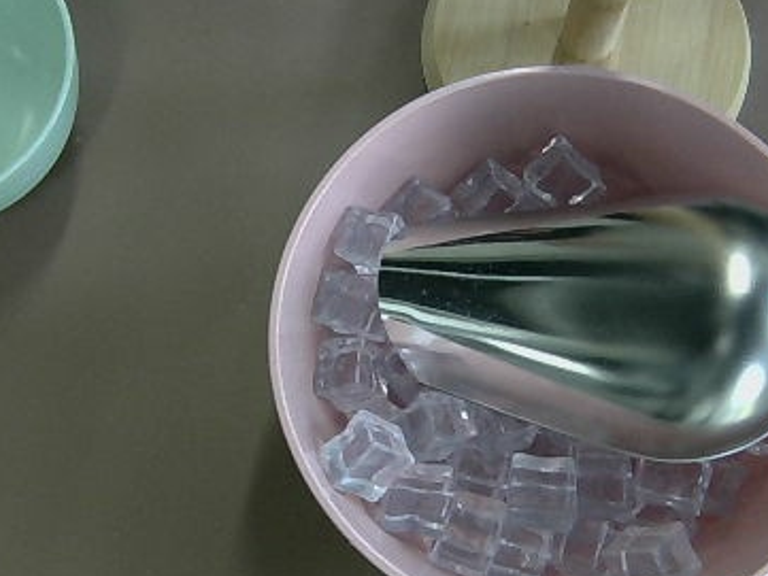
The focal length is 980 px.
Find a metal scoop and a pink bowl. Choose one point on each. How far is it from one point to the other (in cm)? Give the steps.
Metal scoop: pixel (662, 330), depth ~ 30.7 cm
Pink bowl: pixel (671, 145), depth ~ 36.4 cm
Offset in the image plane ~ 7.5 cm
Depth offset = 36.4 - 30.7 = 5.7 cm
Straight-line distance = sqrt(offset in the image plane**2 + depth offset**2) = sqrt(7.5**2 + 5.7**2) = 9.4 cm
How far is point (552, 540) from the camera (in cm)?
35.0
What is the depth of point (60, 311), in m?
0.427
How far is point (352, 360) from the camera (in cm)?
35.6
